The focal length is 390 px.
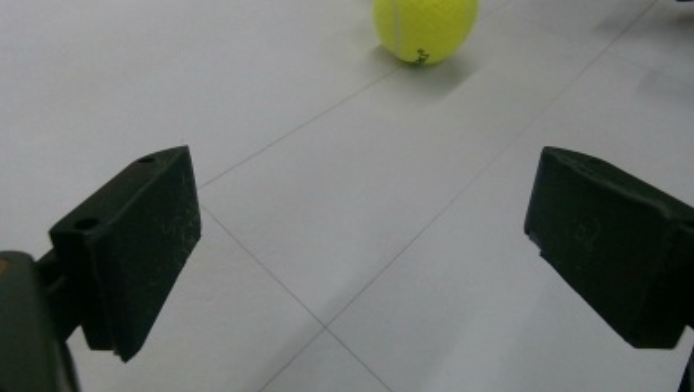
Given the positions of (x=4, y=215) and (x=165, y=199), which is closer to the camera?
(x=165, y=199)

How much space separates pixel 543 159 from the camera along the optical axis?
0.306ft

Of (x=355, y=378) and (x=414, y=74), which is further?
(x=414, y=74)

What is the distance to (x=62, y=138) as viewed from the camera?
201 mm

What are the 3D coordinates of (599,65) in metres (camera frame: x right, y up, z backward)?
(0.186, 0.096, -0.293)

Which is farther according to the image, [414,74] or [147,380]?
[414,74]

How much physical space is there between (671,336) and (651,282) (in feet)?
0.038

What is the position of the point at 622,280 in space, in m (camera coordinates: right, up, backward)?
(0.050, -0.016, -0.072)

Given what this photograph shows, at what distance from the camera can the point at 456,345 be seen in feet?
0.478

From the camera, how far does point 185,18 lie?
28.9 centimetres

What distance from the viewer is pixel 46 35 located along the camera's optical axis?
0.266 meters

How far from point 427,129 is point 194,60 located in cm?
15.7

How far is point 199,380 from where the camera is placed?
0.418ft

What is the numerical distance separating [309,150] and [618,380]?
162 mm

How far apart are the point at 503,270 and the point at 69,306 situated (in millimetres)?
156

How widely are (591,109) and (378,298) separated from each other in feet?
0.664

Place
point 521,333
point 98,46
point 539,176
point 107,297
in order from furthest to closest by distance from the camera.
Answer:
point 98,46 → point 521,333 → point 539,176 → point 107,297

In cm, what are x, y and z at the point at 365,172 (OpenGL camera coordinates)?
(0.9, 1.2, -19.9)

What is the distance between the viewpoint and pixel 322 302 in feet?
0.494

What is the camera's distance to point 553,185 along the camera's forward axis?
0.294 feet

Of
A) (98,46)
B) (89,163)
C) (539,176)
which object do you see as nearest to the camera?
(539,176)

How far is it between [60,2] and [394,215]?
31.5 cm

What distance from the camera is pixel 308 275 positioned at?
15.8 cm
